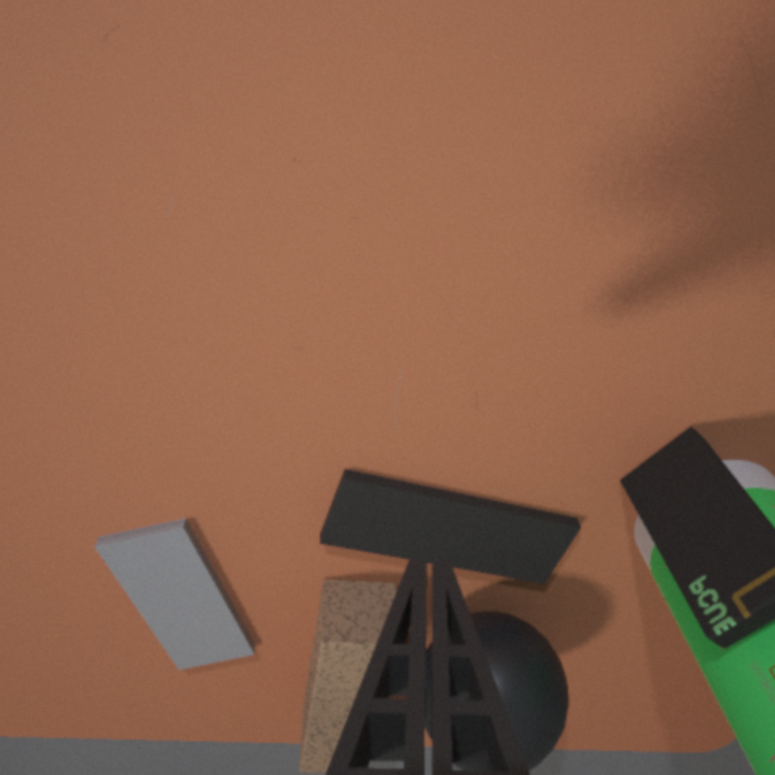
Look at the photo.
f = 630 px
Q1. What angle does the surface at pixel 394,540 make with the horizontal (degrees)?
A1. 0

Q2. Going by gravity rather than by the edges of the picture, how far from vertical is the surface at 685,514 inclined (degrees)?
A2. 0

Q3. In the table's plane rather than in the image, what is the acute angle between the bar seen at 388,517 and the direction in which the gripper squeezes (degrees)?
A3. 20

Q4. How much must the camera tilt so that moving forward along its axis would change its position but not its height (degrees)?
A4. 57

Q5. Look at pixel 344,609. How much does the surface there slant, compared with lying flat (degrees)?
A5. 90

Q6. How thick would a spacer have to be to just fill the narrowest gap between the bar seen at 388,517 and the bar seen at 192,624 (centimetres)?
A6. 4.2

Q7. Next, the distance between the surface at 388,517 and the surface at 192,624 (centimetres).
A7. 9.0

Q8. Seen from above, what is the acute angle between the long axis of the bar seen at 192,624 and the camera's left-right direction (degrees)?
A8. 78

